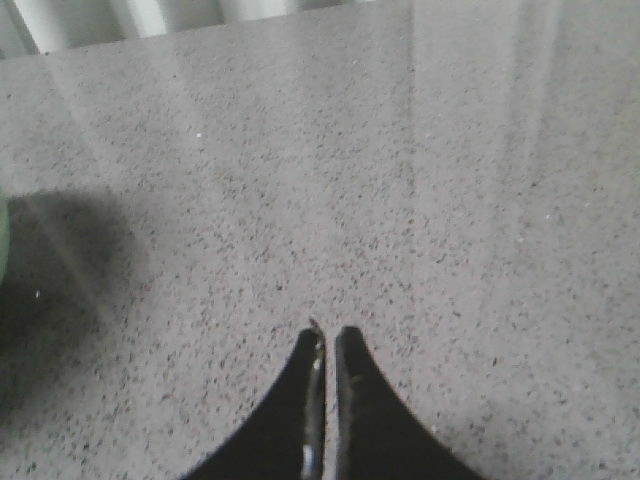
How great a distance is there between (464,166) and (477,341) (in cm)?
13.7

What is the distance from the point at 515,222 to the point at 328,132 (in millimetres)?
157

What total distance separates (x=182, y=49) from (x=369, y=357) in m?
0.514

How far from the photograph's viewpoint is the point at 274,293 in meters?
0.255

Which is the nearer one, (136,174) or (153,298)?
(153,298)

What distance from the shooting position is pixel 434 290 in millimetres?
244

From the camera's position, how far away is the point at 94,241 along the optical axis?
30.3 cm

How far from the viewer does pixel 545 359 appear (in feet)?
0.688

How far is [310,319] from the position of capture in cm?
23.9

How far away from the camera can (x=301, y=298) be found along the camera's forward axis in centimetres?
25.0

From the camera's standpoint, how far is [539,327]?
222 millimetres

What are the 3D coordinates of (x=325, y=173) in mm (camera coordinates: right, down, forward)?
(1, -38, 331)

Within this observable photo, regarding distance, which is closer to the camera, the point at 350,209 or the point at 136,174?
the point at 350,209

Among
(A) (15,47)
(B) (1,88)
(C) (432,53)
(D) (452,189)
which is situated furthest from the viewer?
(A) (15,47)

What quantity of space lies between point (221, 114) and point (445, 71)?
0.640 ft

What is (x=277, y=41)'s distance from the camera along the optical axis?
1.703 feet

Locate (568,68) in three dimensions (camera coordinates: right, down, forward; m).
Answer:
(0.199, -0.131, 0.402)

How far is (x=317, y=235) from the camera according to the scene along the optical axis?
11.21 inches

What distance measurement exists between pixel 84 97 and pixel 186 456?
38.5 cm

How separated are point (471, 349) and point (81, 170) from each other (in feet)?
0.999

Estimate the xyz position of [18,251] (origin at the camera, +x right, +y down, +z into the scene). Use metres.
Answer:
(-0.188, 0.013, 0.305)

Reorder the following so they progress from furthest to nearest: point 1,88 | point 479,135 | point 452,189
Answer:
point 1,88 > point 479,135 > point 452,189

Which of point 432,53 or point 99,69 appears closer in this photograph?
point 432,53
